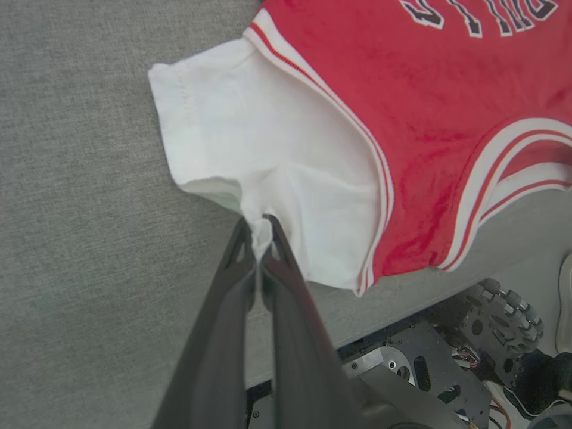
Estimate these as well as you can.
1. What's the distance from my viewpoint to the roller wheel seen at <501, 316>? No need to be exact.
0.48 meters
2. Along the viewing direction, how far away is the surface at <53, 58>? No need to be exact.
0.11 meters
3. Say whether the surface at <226, 152> is located less than 0.1 meters from the camera that shot this.
no
4. Let me know the depth of the surface at <133, 386>. No need to be exact.
0.14 meters
5. Can you measure the surface at <133, 78> to the roller wheel seen at <501, 316>? No need to be exact.
0.57 meters
